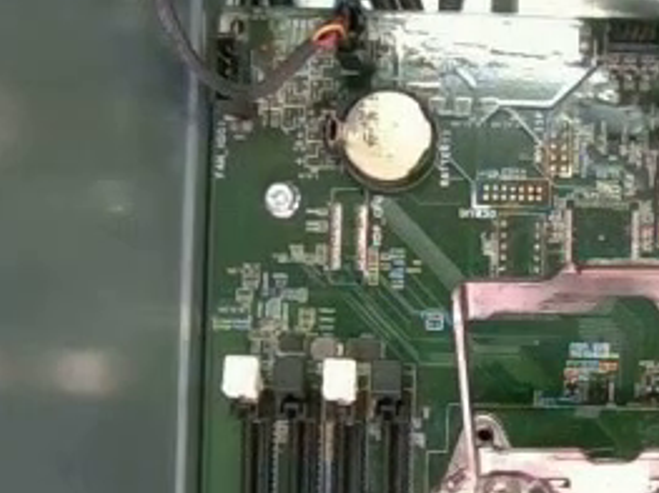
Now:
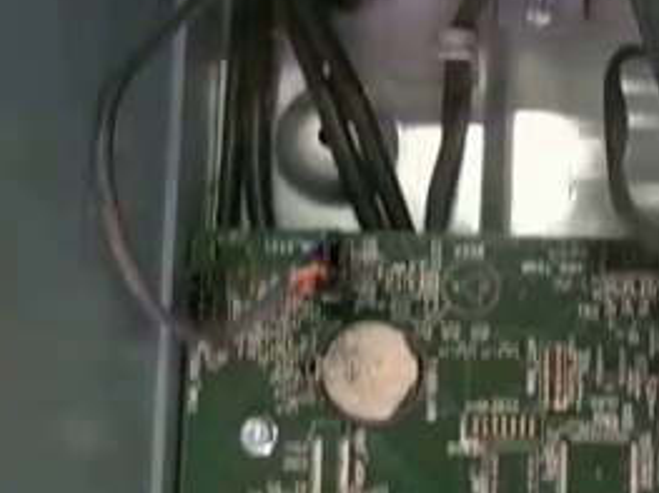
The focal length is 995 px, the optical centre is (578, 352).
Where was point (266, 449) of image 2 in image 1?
[290, 212]
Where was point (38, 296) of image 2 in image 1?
[84, 11]
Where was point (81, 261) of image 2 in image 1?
out of view
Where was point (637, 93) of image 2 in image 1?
out of view
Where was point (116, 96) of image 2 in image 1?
out of view
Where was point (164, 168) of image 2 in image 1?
out of view
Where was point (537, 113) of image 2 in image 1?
out of view
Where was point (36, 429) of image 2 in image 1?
[84, 134]
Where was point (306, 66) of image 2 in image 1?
out of view
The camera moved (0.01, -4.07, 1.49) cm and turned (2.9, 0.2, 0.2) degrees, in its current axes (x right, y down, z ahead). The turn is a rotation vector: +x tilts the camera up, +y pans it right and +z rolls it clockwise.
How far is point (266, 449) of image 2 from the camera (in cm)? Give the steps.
Same point in image 1: (290, 212)
Lens distortion: small
Corrected for the turn = (290, 212) rotated by (-2.9, -0.2, -0.2) degrees = (288, 264)
Shift in y = 264 - 449 = -185 px
Pixels from centre = 264 - 352 = -88 px
Depth = (focal length × move down - pixels from centre × move ahead) / shift = (995 × (-4.07) - (-88) × 1.49) / (-185) = (-4049.65 - (-131.12)) / (-185) = -3918.53 / (-185) = 21.2 cm
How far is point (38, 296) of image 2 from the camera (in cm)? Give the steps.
Same point in image 1: (84, 11)
Lens distortion: small
Corrected for the turn = (84, 11) rotated by (-2.9, -0.2, -0.2) degrees = (86, 68)
Shift in y = 68 - 296 = -228 px
Pixels from centre = 68 - 352 = -284 px
Depth = (focal length × move down - pixels from centre × move ahead) / shift = (995 × (-4.07) - (-284) × 1.49) / (-228) = (-4049.65 - (-423.16)) / (-228) = -3626.49 / (-228) = 15.9 cm
